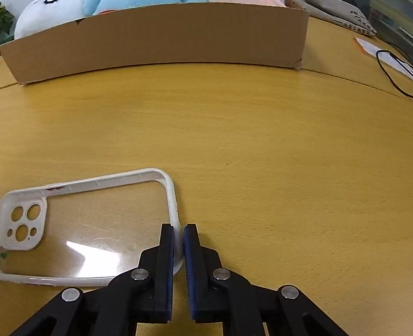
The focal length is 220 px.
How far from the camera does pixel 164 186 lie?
15.2cm

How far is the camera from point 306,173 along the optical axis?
0.16 metres

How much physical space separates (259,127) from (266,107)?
3.1cm

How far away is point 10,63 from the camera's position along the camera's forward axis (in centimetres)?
21.7

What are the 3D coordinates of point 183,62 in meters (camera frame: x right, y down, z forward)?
(-0.026, -0.135, 0.259)

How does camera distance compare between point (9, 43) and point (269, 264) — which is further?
point (9, 43)

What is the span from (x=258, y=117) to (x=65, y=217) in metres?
0.18

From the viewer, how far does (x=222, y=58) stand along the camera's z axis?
0.25 m

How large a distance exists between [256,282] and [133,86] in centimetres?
22.7

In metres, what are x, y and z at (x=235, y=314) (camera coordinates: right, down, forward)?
(0.011, 0.045, 0.058)

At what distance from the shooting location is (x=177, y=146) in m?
0.17

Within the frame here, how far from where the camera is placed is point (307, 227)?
0.13 m

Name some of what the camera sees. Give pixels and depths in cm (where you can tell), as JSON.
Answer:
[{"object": "cardboard box", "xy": [160, 35], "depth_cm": 21.8}, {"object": "paper sheet", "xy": [372, 47]}]

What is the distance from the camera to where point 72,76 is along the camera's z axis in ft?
0.85

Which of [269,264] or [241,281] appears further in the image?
[269,264]

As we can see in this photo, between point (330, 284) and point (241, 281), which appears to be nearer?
point (241, 281)

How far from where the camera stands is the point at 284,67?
10.06 inches

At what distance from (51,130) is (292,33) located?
11.53 inches
